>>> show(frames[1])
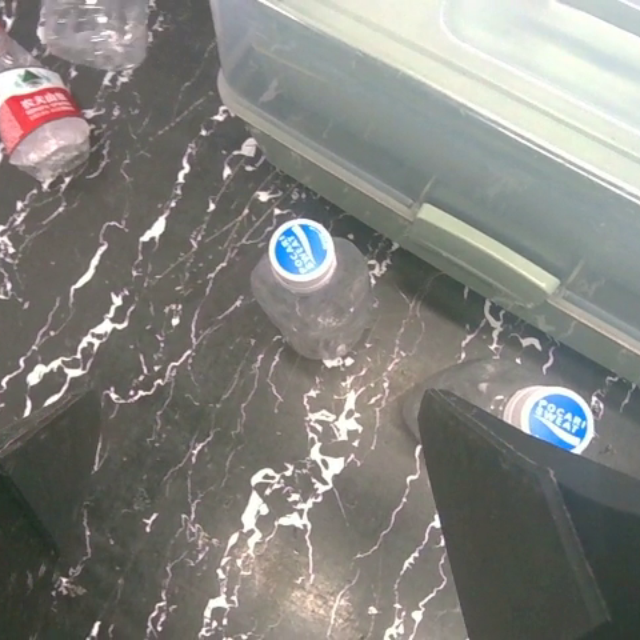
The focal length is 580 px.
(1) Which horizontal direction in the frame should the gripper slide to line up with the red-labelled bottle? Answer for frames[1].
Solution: left
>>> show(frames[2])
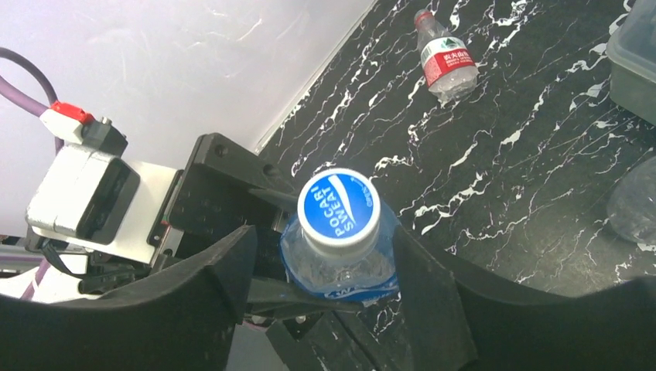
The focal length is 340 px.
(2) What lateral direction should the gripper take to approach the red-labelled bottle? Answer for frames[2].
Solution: right
